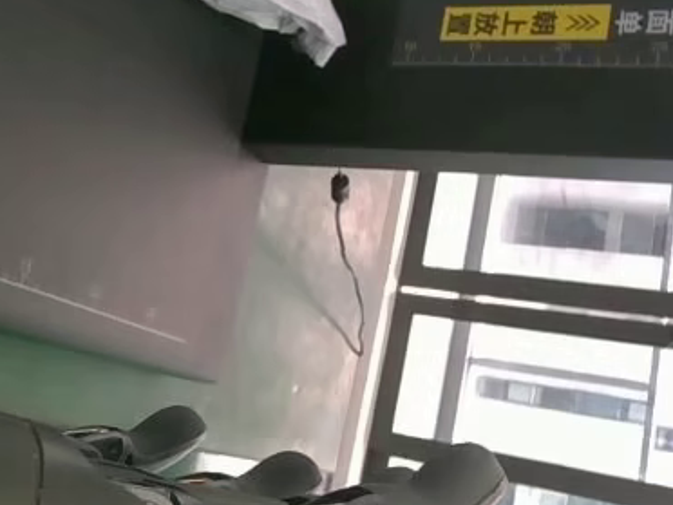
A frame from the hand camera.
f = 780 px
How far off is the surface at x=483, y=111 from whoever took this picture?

about 0.383m

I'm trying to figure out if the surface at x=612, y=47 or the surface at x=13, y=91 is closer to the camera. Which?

the surface at x=13, y=91

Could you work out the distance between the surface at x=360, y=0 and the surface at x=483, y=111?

about 0.094m

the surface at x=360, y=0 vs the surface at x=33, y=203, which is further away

the surface at x=360, y=0

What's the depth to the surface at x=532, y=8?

about 0.386m

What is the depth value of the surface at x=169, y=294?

about 0.371m

